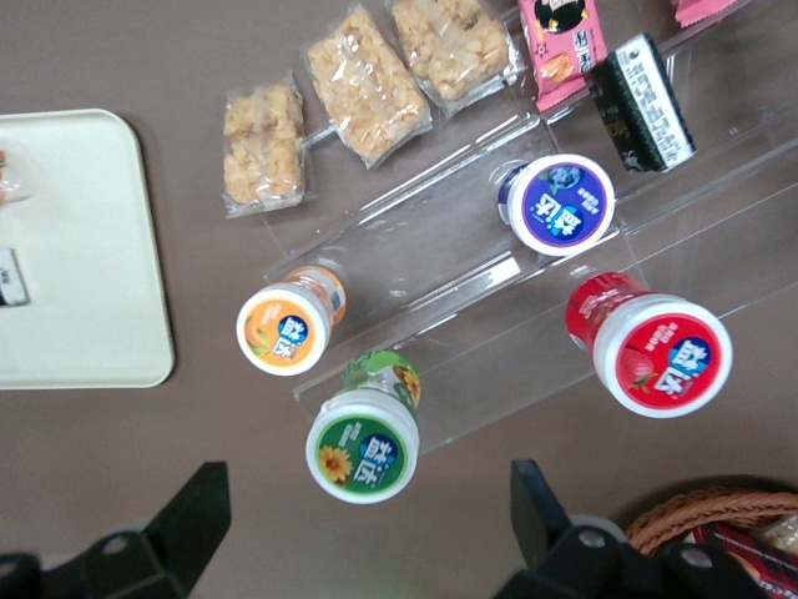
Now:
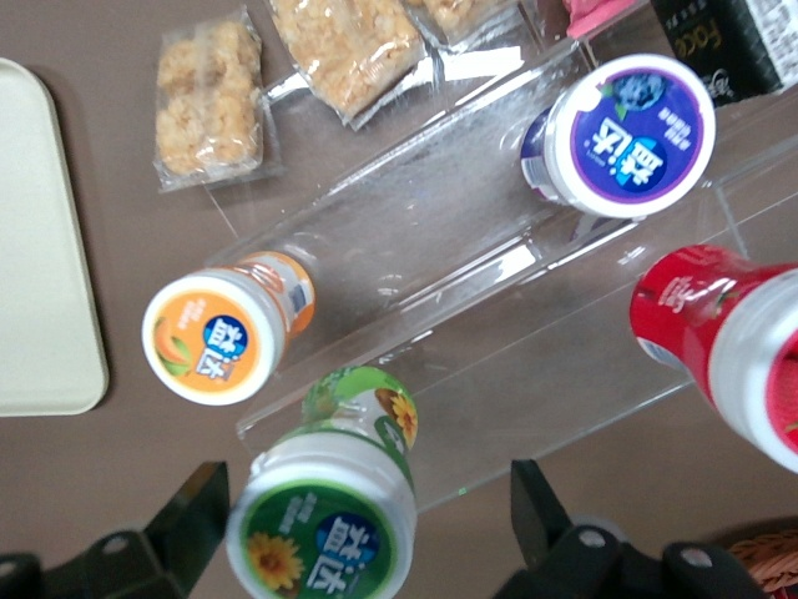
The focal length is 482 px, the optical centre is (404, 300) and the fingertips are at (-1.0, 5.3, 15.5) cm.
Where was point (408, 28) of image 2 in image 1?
[417, 99]
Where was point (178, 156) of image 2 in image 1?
[241, 190]
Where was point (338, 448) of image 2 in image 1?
[373, 397]
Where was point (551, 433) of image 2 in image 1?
[513, 399]
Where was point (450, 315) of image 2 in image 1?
[445, 315]
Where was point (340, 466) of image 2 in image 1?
[375, 407]
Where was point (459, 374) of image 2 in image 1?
[449, 358]
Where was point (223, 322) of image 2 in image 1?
[292, 320]
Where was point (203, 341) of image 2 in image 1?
[278, 332]
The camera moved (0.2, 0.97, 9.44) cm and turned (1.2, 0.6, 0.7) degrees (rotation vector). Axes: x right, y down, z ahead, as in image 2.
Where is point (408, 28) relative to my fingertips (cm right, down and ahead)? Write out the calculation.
Match in image 1: (417, 99)
Lens distortion: small
Corrected for the turn = (417, 99) rotated by (-1.2, -0.6, -0.7) degrees = (409, 111)
Shift in y = 111 − 28 = 83 px
Pixels from centre = 111 − 300 = -189 px
Depth = (focal length × move down − pixels from centre × move ahead) / shift = (482 × 0.97 − (-189) × 9.44) / 83 = (467.54 − (-1784.16)) / 83 = 2251.7 / 83 = 27.1 cm
Right of the camera ≈ 0.2 cm
Down from the camera ≈ -15.5 cm
From the fingertips = (right, down, depth) − fingertips = (0.2, -15.5, 27.1) − (-1.0, 5.3, 15.5) = (1.2, -20.8, 11.6) cm
Is that point where the fingertips would close? no
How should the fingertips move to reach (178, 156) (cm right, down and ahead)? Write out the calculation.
Match in image 1: (241, 190)
Lens distortion: small
Corrected for the turn = (241, 190) rotated by (-1.2, -0.6, -0.7) degrees = (235, 202)
Shift in x = 235 − 178 = 57 px
Pixels from centre = 235 − 404 = -169 px
Depth = (focal length × move right − pixels from centre × move ahead) / shift = (482 × 0.2 − (-169) × 9.44) / 57 = (96.4 − (-1595.36)) / 57 = 1691.76 / 57 = 29.7 cm
Right of the camera ≈ -14.1 cm
Down from the camera ≈ -9.0 cm
From the fingertips = (right, down, depth) − fingertips = (-14.1, -9.0, 29.7) − (-1.0, 5.3, 15.5) = (-13.1, -14.3, 14.2) cm
Is that point where the fingertips would close? no
